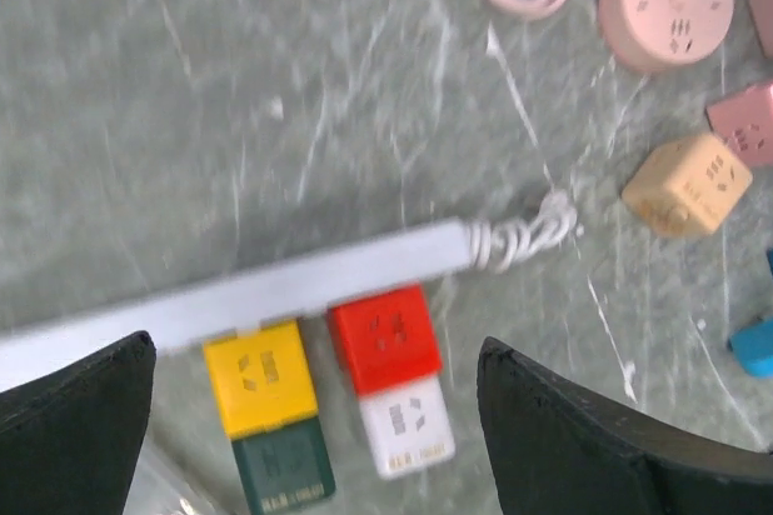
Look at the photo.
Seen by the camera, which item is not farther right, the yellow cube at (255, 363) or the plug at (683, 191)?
The yellow cube.

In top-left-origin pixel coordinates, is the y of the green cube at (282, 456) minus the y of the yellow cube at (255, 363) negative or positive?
Positive.

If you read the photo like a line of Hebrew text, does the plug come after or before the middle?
Before.

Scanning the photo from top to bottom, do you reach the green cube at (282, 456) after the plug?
Yes.

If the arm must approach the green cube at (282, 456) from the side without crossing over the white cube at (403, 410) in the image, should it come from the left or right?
Left.

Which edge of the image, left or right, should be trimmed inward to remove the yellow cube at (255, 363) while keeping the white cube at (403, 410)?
Left.

